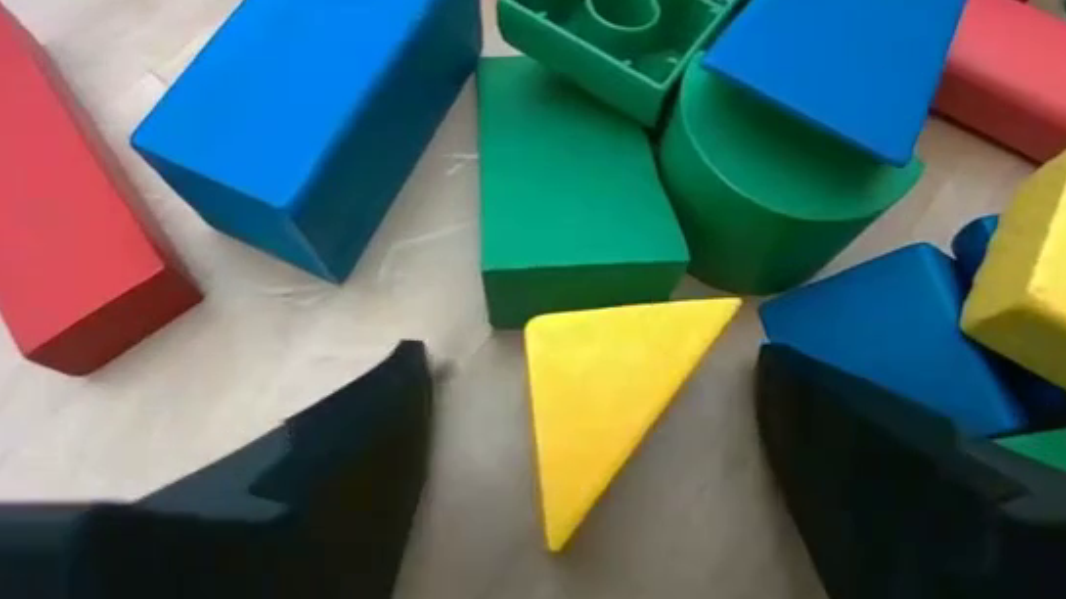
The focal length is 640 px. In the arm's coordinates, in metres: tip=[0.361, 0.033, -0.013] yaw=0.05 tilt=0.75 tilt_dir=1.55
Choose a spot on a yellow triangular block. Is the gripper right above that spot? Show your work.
Yellow triangular block: pixel (613, 392)
Going straight down, the gripper lands at: (592, 385)
Error right in the picture ≈ -0.001 m
Error up in the picture ≈ -0.007 m
Picture right, in the arm's axes = (cos(yaw), sin(yaw)) = (cos(0.05), sin(0.05)) = (0.999, 0.050)
Picture up, in the arm's axes = (-sin(yaw), cos(yaw)) = (-0.050, 0.999)
Move = error right * picture right + error up * picture up = -0.001 * (0.999, 0.050) + (-0.007) * (-0.050, 0.999) = (-0.001, -0.007) m
Target = tip + move = (0.361, 0.033) + (-0.001, -0.007) = (0.360, 0.026) m
Distance to move = sqrt((-0.001)^2 + (-0.007)^2) = 0.007 m
Lined up (within 0.02 m)? 0.007 < 0.02, so yes
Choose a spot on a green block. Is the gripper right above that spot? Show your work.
Green block: pixel (568, 190)
Going straight down, the gripper lands at: (592, 385)
Error right in the picture ≈ -0.006 m
Error up in the picture ≈ 0.026 m
Picture right, in the arm's axes = (cos(yaw), sin(yaw)) = (cos(0.05), sin(0.05)) = (0.999, 0.050)
Picture up, in the arm's axes = (-sin(yaw), cos(yaw)) = (-0.050, 0.999)
Move = error right * picture right + error up * picture up = -0.006 * (0.999, 0.050) + 0.026 * (-0.050, 0.999) = (-0.007, 0.026) m
Target = tip + move = (0.361, 0.033) + (-0.007, 0.026) = (0.354, 0.059) m
Distance to move = sqrt((-0.007)^2 + 0.026^2) = 0.027 m
Lined up (within 0.02 m)? 0.027 >= 0.02, so no
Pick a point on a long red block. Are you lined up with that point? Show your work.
Long red block: pixel (40, 181)
Going straight down, the gripper lands at: (592, 385)
Error right in the picture ≈ -0.094 m
Error up in the picture ≈ 0.030 m
Picture right, in the arm's axes = (cos(yaw), sin(yaw)) = (cos(0.05), sin(0.05)) = (0.999, 0.050)
Picture up, in the arm's axes = (-sin(yaw), cos(yaw)) = (-0.050, 0.999)
Move = error right * picture right + error up * picture up = -0.094 * (0.999, 0.050) + 0.030 * (-0.050, 0.999) = (-0.095, 0.025) m
Target = tip + move = (0.361, 0.033) + (-0.095, 0.025) = (0.266, 0.058) m
Distance to move = sqrt((-0.095)^2 + 0.025^2) = 0.098 m
Lined up (within 0.02 m)? 0.098 >= 0.02, so no
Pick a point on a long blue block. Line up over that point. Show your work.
Long blue block: pixel (313, 83)
Going straight down, the gripper lands at: (592, 385)
Error right in the picture ≈ -0.045 m
Error up in the picture ≈ 0.038 m
Picture right, in the arm's axes = (cos(yaw), sin(yaw)) = (cos(0.05), sin(0.05)) = (0.999, 0.050)
Picture up, in the arm's axes = (-sin(yaw), cos(yaw)) = (-0.050, 0.999)
Move = error right * picture right + error up * picture up = -0.045 * (0.999, 0.050) + 0.038 * (-0.050, 0.999) = (-0.047, 0.036) m
Target = tip + move = (0.361, 0.033) + (-0.047, 0.036) = (0.314, 0.069) m
Distance to move = sqrt((-0.047)^2 + 0.036^2) = 0.059 m
Lined up already (within 0.02 m)? 0.059 >= 0.02, so no
